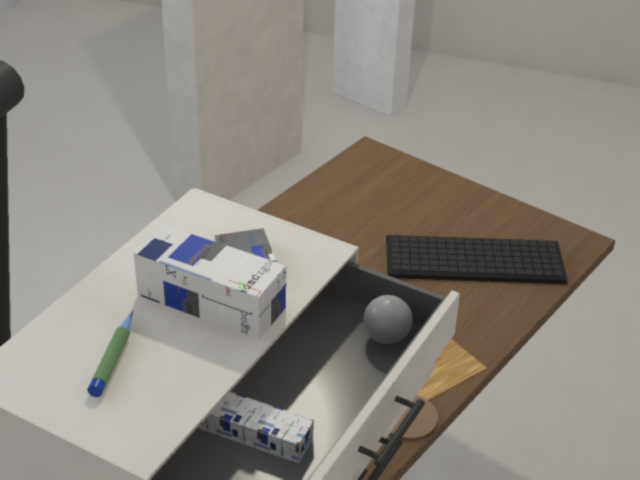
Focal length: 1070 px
Which one is closer up, the marker seen at (110,358) or the keyboard seen at (475,259)? The marker is closer.
Could you estimate how far the spot at pixel (383,45) is from the camera? A rough figure will do. Maybe 14 feet.
How far off is the box seen at (211,281) from the keyboard seen at (475,259)? A rough figure will do. Around 3 feet.
Estimate the depth separation of the spot at pixel (510,440) relative to the spot at pixel (369,315). A rough figure will do. I'd say 5 feet.
Which is at a greater distance from the camera, the spot at pixel (286,417) or the spot at pixel (403,273)? That would be the spot at pixel (403,273).
